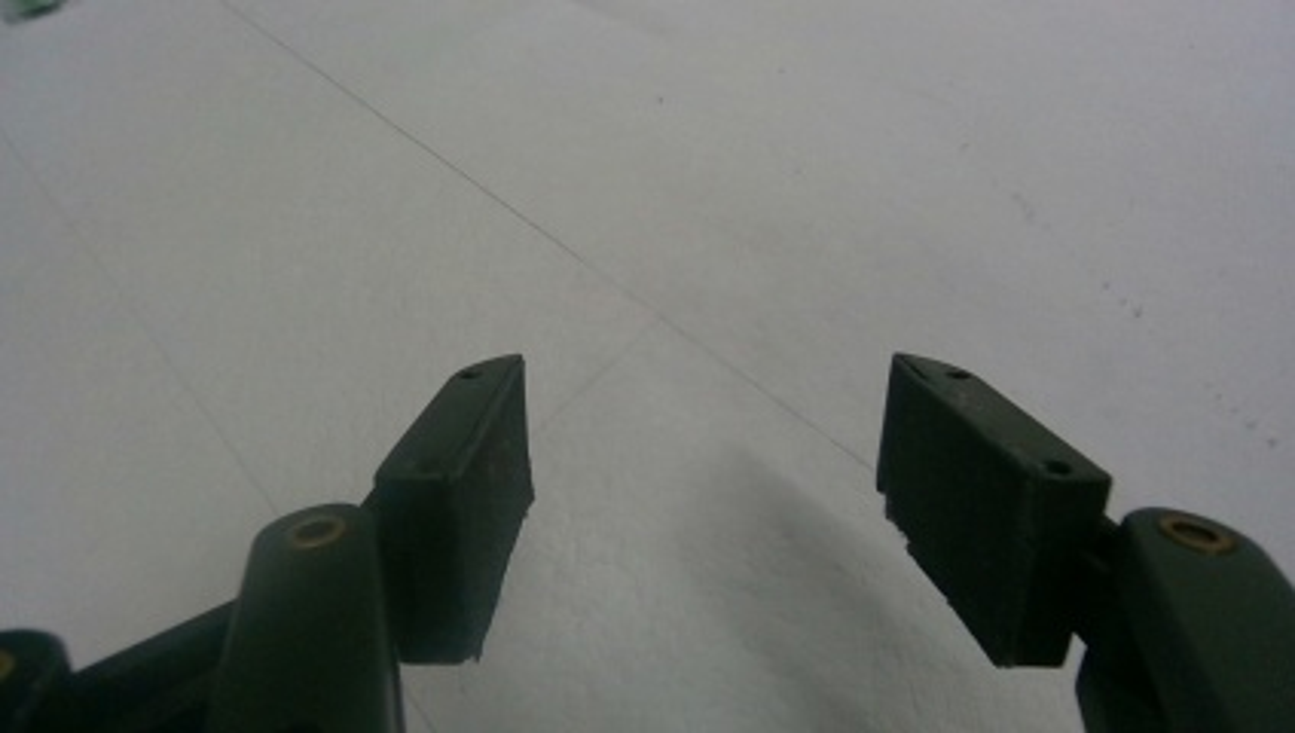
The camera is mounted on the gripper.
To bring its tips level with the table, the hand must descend 32 mm.
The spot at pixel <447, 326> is 0 mm above the table.
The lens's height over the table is 132 mm.
